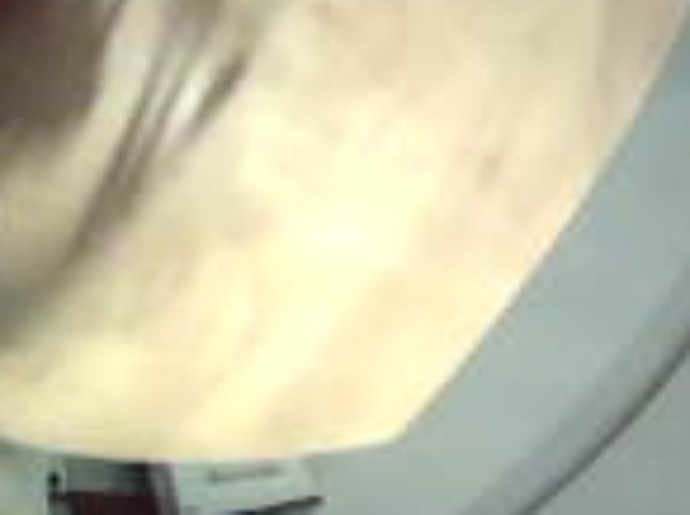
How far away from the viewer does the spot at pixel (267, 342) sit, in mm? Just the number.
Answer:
182
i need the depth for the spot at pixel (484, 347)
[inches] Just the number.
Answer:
29
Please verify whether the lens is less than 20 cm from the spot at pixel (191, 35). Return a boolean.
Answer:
True
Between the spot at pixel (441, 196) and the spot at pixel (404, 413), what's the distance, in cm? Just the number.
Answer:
23
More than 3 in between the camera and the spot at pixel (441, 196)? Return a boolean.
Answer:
True
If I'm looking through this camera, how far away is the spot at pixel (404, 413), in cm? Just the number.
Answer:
32
